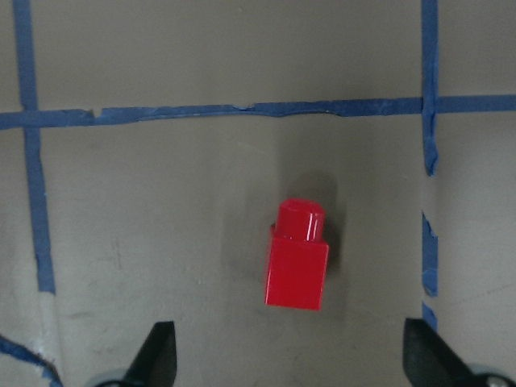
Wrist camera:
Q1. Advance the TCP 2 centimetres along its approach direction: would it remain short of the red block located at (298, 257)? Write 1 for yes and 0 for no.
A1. 1

